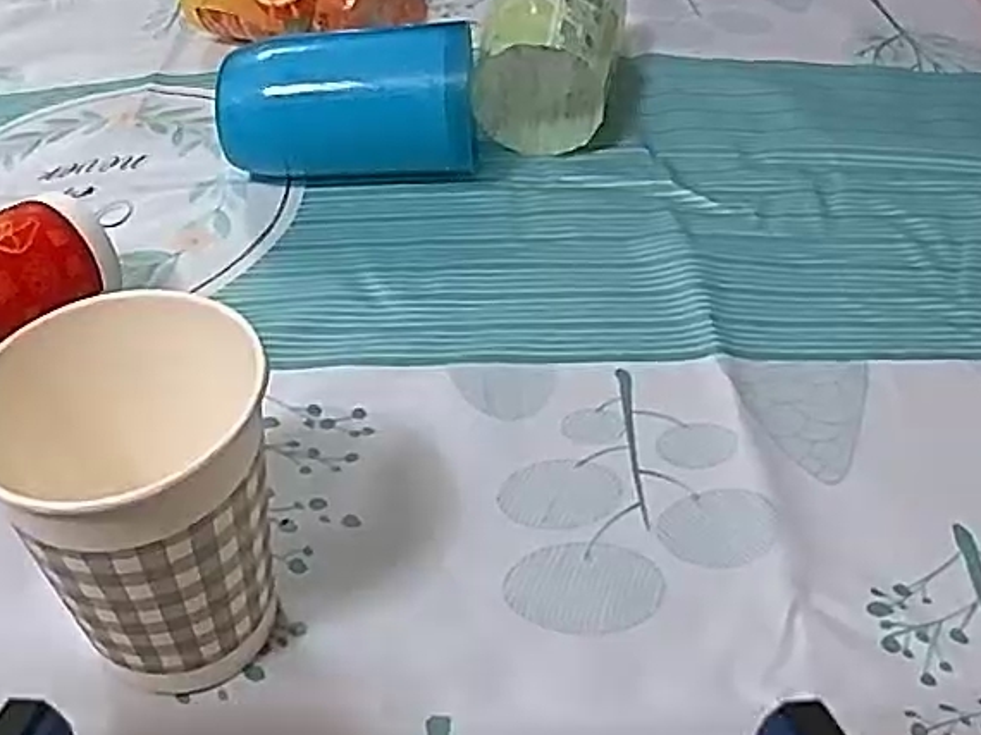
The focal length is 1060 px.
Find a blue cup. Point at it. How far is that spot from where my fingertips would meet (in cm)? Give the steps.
Where the fingertips would meet: at (422, 719), depth ≈ 12.9 cm
Blue cup: at (346, 102), depth ≈ 39.6 cm
Forward = object depth − fingertip depth = 39.6 − 12.9 = 26.7 cm
Right of the fingertips ≈ -2.7 cm
Down from the fingertips ≈ -16.3 cm
Straight-line distance = √(forward² + right² + down²) = √(26.7² + (-2.7)² + (-16.3)²) = 31.4 cm
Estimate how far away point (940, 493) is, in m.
0.30
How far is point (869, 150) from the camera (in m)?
0.44
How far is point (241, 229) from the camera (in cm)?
41.8
